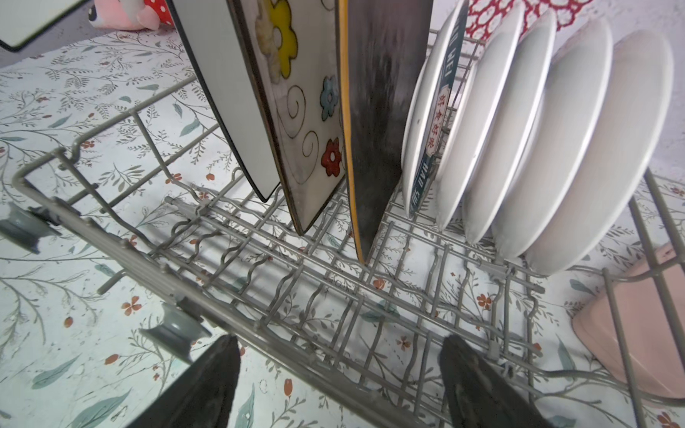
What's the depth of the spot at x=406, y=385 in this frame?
About 19.3 cm.
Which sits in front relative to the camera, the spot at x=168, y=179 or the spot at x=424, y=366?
The spot at x=424, y=366.
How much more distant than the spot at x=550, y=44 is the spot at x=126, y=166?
About 14.8 cm.
